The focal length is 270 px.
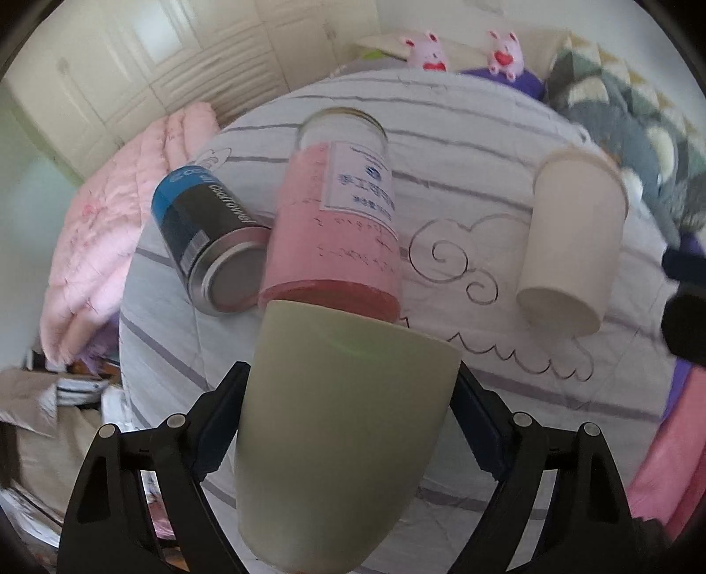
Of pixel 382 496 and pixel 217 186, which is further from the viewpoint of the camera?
pixel 217 186

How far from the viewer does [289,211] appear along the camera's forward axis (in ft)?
0.381

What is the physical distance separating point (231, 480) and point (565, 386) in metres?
0.201

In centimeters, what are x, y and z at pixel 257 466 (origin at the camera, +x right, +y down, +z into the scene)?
(-2.8, 5.5, 6.9)

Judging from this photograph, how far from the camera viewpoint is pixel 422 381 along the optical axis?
0.074 m

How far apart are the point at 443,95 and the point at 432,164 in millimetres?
139

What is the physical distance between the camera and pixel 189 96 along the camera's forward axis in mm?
1162

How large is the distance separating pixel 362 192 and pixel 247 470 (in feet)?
0.389

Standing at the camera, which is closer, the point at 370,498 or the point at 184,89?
the point at 370,498

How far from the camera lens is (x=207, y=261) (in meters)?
0.124

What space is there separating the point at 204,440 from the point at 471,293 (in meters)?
0.147

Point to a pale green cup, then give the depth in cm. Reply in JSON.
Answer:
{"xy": [339, 424], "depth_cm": 6.7}

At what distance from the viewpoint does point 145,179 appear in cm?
64.4

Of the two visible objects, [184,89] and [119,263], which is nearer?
[119,263]

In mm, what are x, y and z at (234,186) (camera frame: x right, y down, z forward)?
(-104, -97, 224)

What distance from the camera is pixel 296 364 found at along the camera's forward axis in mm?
73

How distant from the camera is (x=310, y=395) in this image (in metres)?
0.070

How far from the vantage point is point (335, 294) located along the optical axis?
10.0 centimetres
